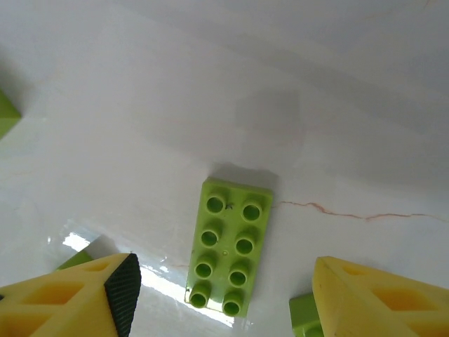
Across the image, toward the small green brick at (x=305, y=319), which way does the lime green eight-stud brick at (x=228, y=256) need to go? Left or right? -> right
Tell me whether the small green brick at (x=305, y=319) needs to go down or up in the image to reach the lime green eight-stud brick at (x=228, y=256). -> up
